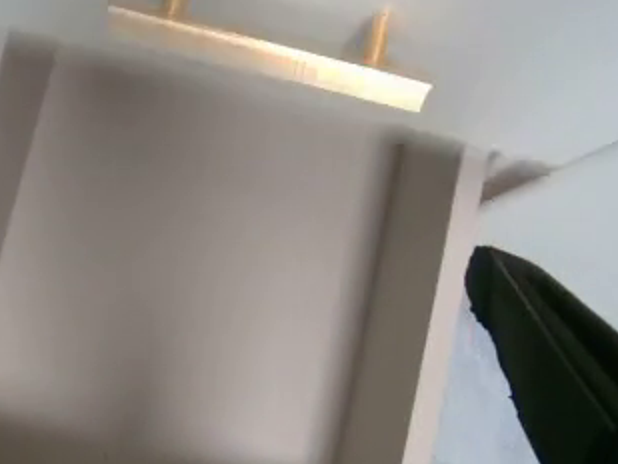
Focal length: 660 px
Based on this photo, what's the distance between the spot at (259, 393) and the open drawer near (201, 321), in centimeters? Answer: 7.9
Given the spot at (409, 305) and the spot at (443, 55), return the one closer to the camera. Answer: spot at (443, 55)
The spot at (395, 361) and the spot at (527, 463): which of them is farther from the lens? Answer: spot at (527, 463)
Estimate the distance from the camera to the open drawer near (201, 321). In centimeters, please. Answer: 55.3
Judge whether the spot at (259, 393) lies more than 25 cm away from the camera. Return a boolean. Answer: true
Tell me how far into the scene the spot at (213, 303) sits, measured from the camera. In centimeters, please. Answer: 55.9
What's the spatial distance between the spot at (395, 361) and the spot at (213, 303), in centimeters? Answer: 15.8
